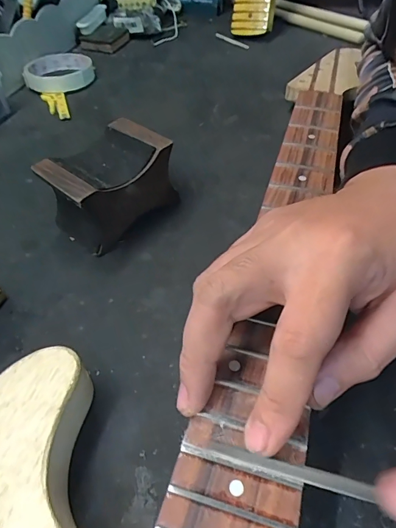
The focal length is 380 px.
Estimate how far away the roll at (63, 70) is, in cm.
49.2
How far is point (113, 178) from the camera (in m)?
0.282
